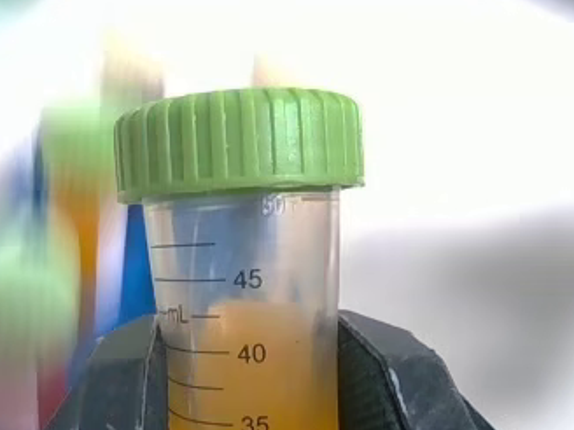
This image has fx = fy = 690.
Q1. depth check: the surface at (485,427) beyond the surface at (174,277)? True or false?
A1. False.

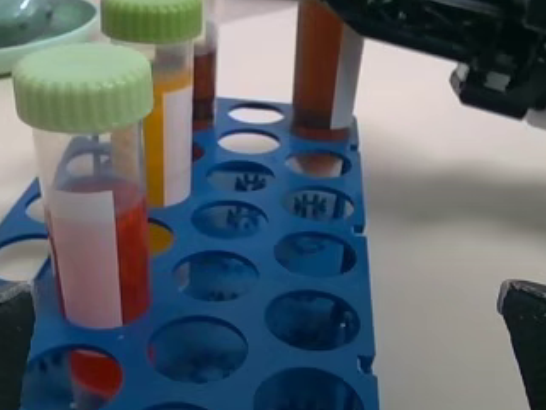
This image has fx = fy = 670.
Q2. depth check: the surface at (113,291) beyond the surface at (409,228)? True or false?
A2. False.

